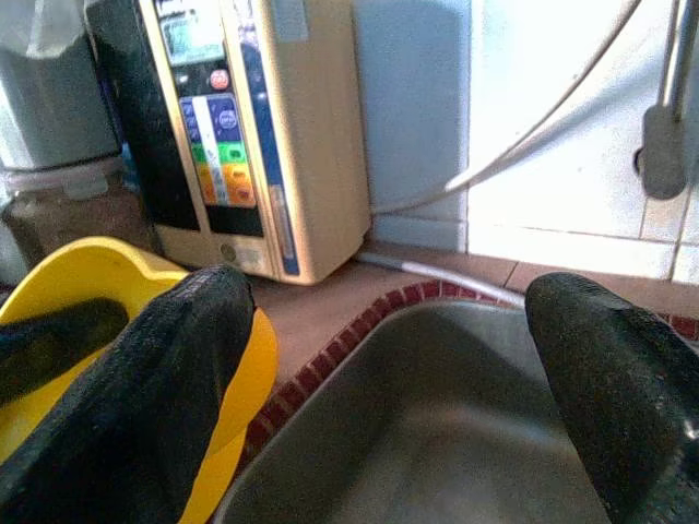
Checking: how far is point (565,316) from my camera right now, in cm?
8.5
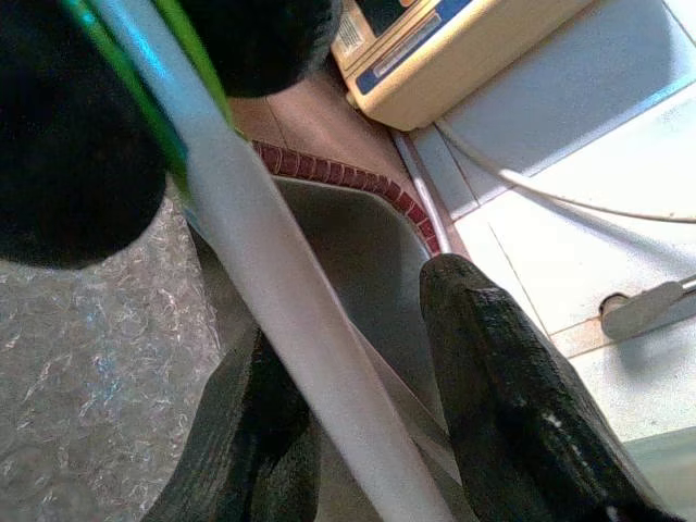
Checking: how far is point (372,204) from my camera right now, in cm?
44.4
